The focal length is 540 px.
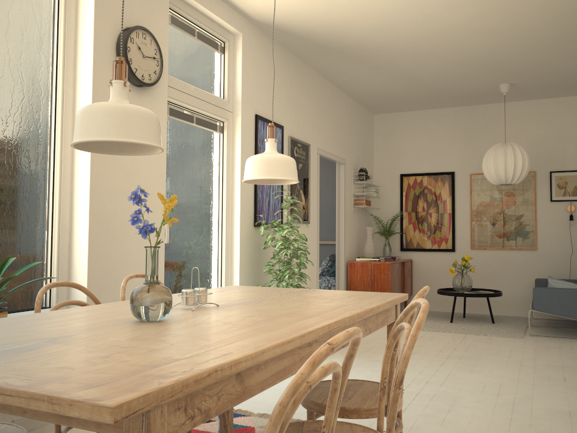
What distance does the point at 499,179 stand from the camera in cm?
633

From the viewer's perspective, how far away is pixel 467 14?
452 cm

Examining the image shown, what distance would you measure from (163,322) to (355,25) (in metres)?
3.95

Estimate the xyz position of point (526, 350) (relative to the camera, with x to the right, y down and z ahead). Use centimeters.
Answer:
(217, 122, 489)

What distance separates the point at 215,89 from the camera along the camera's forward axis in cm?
444

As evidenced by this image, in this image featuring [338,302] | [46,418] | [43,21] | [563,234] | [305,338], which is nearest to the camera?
[46,418]

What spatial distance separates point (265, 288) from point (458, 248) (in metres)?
5.55

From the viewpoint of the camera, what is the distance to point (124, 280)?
2.46m

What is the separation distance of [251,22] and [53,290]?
2905 mm

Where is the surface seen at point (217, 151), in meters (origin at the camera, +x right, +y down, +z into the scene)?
(-0.58, -0.53, 4.46)

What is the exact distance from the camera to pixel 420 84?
655 centimetres

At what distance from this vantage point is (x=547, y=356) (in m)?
4.64

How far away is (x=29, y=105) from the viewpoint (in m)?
2.91

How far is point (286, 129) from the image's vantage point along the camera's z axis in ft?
17.6

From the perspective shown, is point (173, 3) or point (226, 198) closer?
point (173, 3)

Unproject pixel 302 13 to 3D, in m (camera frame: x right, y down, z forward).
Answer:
(0.12, -1.71, 4.55)

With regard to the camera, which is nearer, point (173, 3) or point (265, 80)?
point (173, 3)

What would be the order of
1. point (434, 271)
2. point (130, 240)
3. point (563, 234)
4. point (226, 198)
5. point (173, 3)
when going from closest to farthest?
point (130, 240) → point (173, 3) → point (226, 198) → point (563, 234) → point (434, 271)

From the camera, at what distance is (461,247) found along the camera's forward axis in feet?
24.7

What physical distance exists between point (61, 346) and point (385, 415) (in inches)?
45.5

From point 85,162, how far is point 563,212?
617 centimetres

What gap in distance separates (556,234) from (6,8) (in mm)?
6653

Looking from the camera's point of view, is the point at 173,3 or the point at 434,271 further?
the point at 434,271
